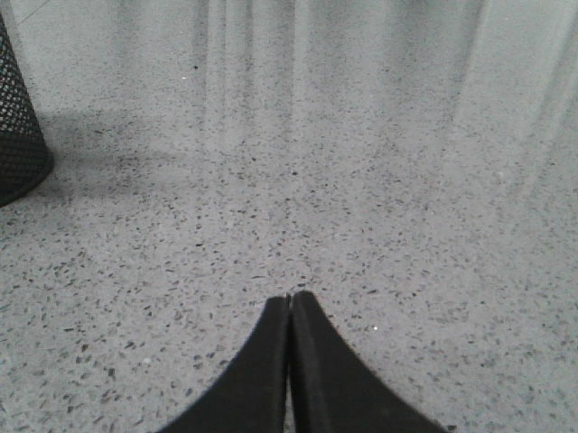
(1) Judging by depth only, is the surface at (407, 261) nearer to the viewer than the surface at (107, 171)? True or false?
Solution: true
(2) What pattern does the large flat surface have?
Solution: It is grey and covered with small dark and light speckles.
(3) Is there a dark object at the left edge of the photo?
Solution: Yes, a dark object is partly in view at the left edge.
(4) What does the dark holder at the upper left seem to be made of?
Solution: Black mesh, probably metal
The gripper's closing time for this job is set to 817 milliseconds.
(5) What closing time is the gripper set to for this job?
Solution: The gripper's closing time is set to 817 milliseconds.
